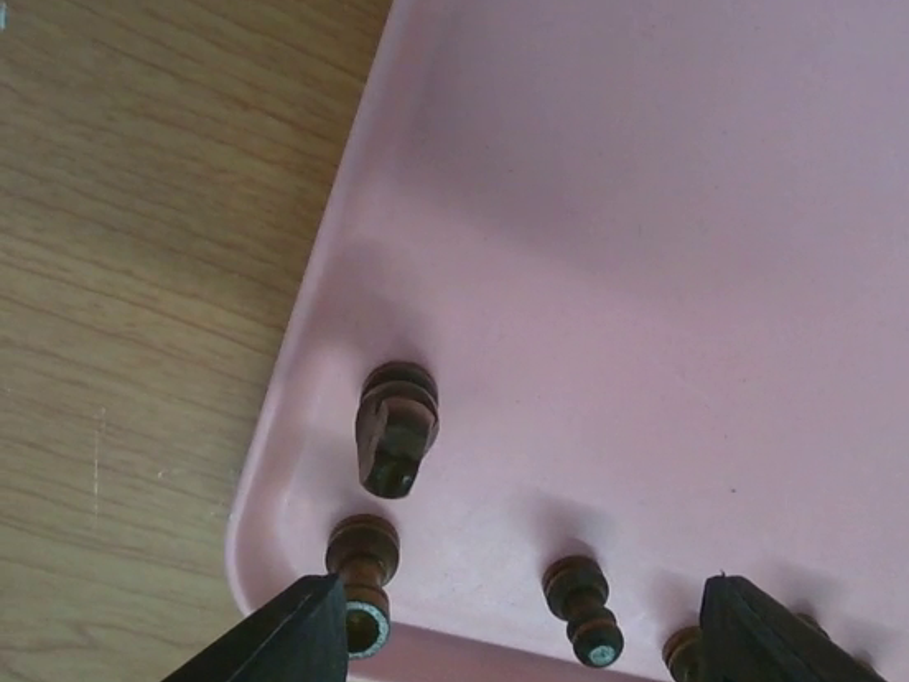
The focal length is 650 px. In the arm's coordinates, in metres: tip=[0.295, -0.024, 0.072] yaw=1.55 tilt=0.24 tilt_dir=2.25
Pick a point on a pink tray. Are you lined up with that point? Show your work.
Pink tray: at (708, 247)
Going straight down, the gripper lands at: (481, 464)
Offset right in the image ≈ 0.052 m
Offset up in the image ≈ 0.048 m
Image right, in the arm's axes = (cos(yaw), sin(yaw)) = (cos(1.55), sin(1.55)) = (0.021, 1.000)
Image up, in the arm's axes = (-sin(yaw), cos(yaw)) = (-1.000, 0.021)
Move = offset right × image right + offset up × image up = 0.052 × (0.021, 1.000) + 0.048 × (-1.000, 0.021) = (-0.047, 0.053) m
Goal = tip + move = (0.295, -0.024) + (-0.047, 0.053) = (0.248, 0.029) m
Distance to move = √((-0.047)² + 0.053²) = 0.071 m
Lined up (within 0.02 m)? 0.071 ≥ 0.02, so no
